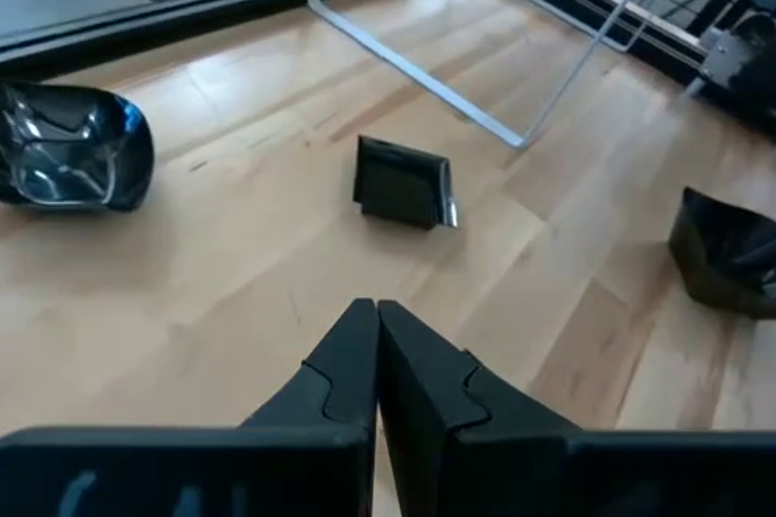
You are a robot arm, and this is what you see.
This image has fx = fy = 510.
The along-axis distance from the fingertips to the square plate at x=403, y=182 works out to 21.6 centimetres.
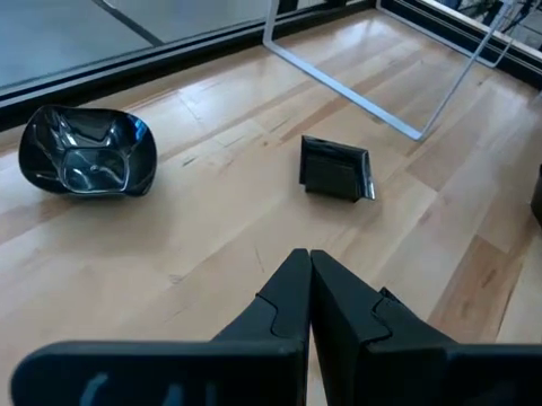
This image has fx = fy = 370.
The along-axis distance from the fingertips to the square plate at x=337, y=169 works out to 21.3 centimetres.
